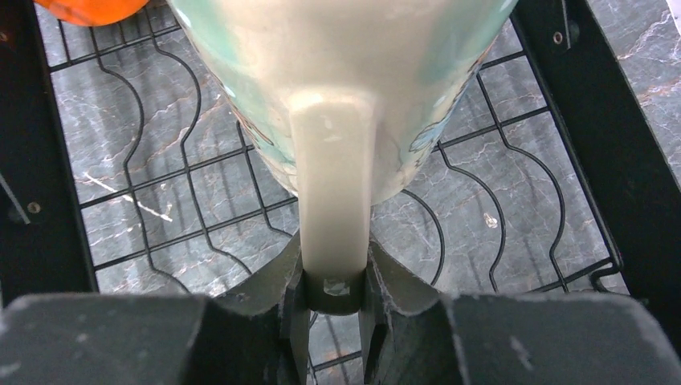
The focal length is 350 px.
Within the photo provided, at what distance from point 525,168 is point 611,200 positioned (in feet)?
0.164

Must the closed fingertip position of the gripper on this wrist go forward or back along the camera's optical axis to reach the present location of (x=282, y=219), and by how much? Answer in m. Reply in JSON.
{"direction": "forward", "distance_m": 0.066}

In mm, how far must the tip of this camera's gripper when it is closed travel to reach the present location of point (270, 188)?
84

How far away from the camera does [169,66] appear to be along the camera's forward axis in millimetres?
235

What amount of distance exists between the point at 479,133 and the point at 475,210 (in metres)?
0.049

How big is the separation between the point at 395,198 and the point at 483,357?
18.7 centimetres

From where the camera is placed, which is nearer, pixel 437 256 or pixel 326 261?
pixel 326 261

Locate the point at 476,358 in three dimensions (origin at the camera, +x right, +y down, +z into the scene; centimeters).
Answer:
(1.2, 1.5, 3.1)

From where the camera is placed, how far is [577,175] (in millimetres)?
189

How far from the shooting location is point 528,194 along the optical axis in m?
0.213

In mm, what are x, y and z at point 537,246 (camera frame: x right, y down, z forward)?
(120, 32, 208)

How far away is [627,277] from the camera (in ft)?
0.592

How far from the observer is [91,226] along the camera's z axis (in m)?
0.223

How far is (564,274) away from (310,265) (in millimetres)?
180

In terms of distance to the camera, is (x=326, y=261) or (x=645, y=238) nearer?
(x=326, y=261)

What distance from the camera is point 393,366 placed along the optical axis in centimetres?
6.0

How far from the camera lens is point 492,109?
0.665 feet

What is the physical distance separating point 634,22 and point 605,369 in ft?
0.944

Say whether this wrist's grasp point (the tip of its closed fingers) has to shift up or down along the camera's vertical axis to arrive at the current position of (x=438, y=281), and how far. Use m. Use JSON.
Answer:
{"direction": "down", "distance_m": 0.036}

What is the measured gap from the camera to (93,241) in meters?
0.221

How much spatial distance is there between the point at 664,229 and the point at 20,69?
332 millimetres

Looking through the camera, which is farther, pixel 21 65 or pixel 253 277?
pixel 21 65

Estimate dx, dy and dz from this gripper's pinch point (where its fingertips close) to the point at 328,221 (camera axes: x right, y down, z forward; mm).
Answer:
(-1, -9, -58)

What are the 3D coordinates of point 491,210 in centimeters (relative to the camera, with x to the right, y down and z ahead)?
(9.4, 1.0, 21.3)

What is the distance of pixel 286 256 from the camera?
10.5cm

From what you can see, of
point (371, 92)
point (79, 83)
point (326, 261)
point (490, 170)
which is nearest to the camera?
point (371, 92)

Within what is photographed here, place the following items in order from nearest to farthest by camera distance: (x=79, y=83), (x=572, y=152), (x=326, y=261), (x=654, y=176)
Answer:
(x=326, y=261) → (x=654, y=176) → (x=572, y=152) → (x=79, y=83)
